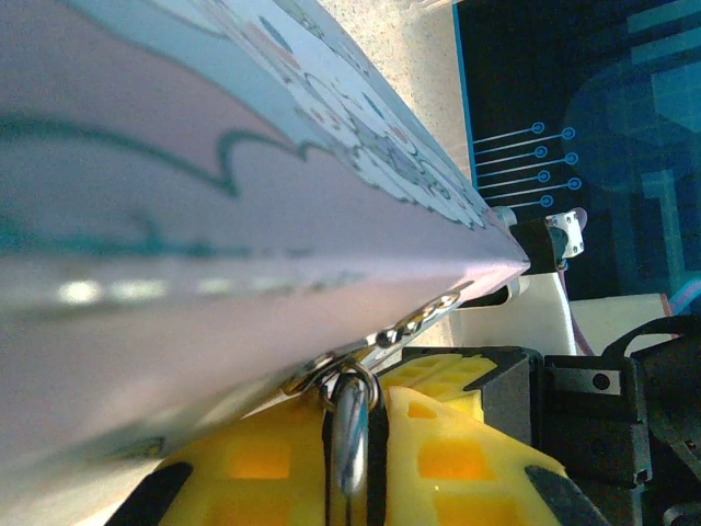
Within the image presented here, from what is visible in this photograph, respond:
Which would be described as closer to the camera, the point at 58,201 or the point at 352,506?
the point at 58,201

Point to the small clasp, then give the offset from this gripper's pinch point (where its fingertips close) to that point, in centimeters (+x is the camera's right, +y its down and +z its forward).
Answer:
(378,338), offset (0.4, -1.9, -0.6)

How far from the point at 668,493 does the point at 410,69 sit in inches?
15.64

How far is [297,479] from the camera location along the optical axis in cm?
6.0

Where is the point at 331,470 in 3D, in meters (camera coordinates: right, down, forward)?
(-0.003, 0.032, 0.064)

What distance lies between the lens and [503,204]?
2.159 ft

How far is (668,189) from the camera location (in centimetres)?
55.0

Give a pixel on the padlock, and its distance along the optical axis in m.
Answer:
[351,424], 0.067 m

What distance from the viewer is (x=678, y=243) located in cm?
54.5

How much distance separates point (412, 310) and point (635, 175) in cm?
62.0

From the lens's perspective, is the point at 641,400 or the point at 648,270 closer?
the point at 641,400

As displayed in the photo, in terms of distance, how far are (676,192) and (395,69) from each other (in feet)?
1.36

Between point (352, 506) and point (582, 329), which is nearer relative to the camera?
point (352, 506)

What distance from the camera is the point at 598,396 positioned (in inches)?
6.25

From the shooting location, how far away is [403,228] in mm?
79

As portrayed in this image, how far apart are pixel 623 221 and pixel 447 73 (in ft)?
1.02

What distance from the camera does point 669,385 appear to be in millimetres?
190

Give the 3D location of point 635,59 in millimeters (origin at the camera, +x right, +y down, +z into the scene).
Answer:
(384, -273, 568)

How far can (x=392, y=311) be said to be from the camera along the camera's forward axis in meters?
0.08
